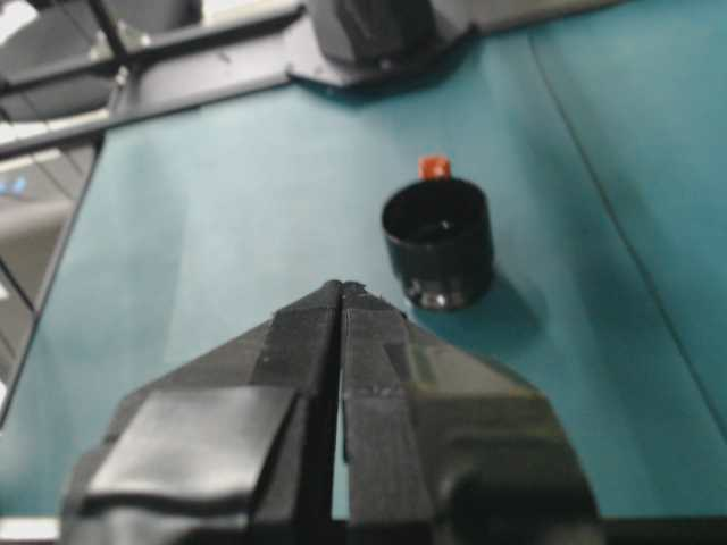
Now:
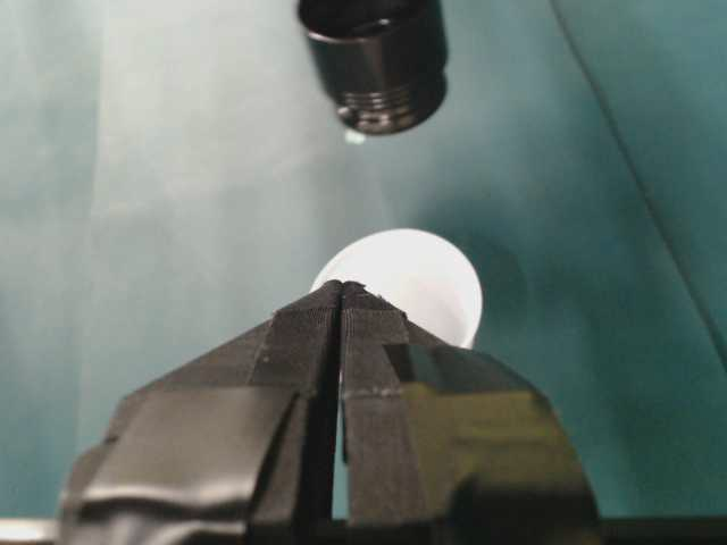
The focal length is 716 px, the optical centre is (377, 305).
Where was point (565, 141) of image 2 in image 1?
[610, 314]
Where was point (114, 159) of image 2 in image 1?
[188, 310]
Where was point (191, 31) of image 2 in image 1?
[267, 200]
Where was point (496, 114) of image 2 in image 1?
[546, 286]
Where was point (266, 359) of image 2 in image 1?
on the gripper
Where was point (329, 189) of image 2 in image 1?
hidden
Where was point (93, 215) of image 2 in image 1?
[165, 360]
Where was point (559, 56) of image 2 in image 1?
[604, 236]
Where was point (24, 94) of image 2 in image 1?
[114, 249]
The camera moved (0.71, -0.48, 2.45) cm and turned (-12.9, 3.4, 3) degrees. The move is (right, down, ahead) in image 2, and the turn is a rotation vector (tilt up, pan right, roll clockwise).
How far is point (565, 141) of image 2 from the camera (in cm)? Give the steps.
In image 1: (610, 314)
Lens distortion: small
With the camera's turn undone = (610, 314) rotated by (12.9, -3.4, -3) degrees = (565, 140)
Shift in y = 140 - 141 = -1 px, too small to triangulate
Depth by eye ≈ 42.8 cm
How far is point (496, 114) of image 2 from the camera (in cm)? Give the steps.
In image 1: (546, 286)
Lens distortion: small
With the camera's turn undone = (546, 286) rotated by (12.9, -3.4, -3) degrees = (501, 114)
Shift in x = 501 - 496 = 5 px, too small to triangulate
Depth by eye ≈ 44.9 cm
